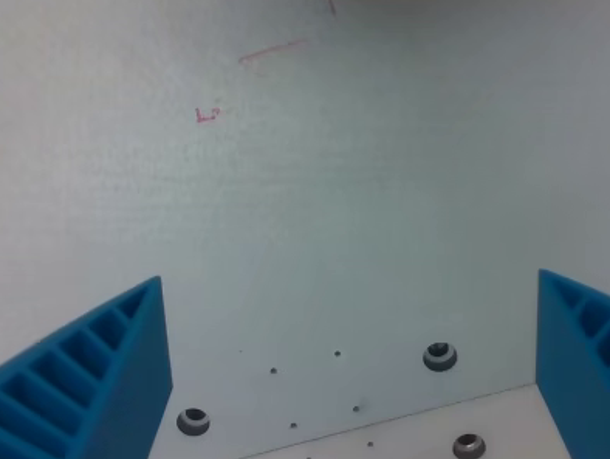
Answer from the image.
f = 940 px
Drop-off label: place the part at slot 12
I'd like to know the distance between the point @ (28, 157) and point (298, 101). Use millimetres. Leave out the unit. 146
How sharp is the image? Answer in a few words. Slightly soft and grainy
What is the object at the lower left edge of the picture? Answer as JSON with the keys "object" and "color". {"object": "gripper finger", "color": "blue"}
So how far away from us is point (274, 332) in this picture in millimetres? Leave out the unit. 551
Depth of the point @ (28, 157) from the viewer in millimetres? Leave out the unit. 505
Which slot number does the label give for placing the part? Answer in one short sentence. The part should go in slot 12.
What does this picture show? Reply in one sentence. Two blue ribbed gripper fingers are held over a pale, mostly bare surface with a few holes and some faint red marks.
